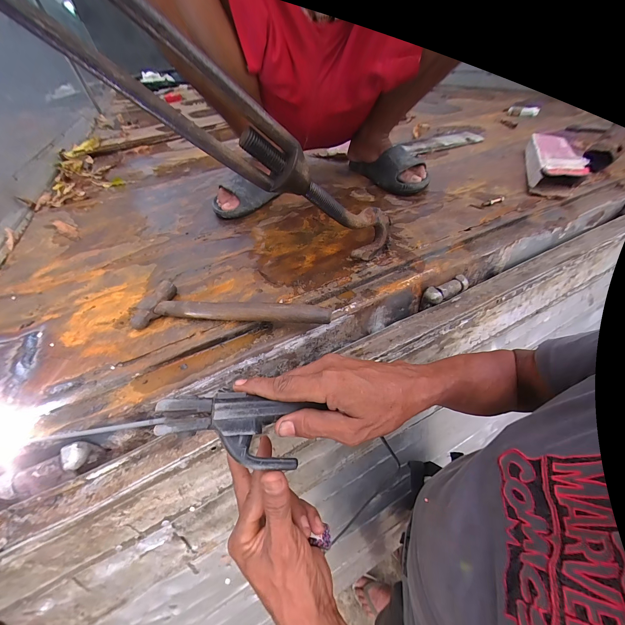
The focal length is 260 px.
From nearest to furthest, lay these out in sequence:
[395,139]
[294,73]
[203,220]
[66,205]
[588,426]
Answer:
1. [588,426]
2. [294,73]
3. [203,220]
4. [66,205]
5. [395,139]

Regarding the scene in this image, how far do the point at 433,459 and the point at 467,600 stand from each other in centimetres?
44.6

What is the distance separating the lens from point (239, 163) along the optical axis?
28.7 centimetres

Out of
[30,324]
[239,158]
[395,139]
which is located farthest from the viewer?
[395,139]

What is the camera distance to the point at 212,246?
21.79 inches

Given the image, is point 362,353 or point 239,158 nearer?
point 239,158

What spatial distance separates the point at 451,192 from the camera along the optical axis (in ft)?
2.116

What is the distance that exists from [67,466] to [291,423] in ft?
0.899

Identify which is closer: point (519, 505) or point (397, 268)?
point (519, 505)

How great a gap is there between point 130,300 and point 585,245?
0.893m

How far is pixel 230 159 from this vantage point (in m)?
0.280

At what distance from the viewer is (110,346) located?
373mm

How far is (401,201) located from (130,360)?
2.065 feet

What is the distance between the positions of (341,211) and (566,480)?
0.355 meters

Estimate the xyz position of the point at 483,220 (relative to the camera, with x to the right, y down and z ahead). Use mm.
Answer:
(346, -186, 533)

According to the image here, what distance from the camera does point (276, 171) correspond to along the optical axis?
1.003 ft

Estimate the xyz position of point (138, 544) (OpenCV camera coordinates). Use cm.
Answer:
(-22.1, 29.6, 33.6)

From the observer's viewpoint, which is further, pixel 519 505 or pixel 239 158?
pixel 239 158

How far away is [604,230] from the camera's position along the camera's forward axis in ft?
1.956

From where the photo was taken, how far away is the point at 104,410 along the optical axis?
323 millimetres

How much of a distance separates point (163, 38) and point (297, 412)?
32.0cm

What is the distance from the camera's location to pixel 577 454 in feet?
0.662

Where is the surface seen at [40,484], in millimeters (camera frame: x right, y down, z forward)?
(-302, 190, 292)
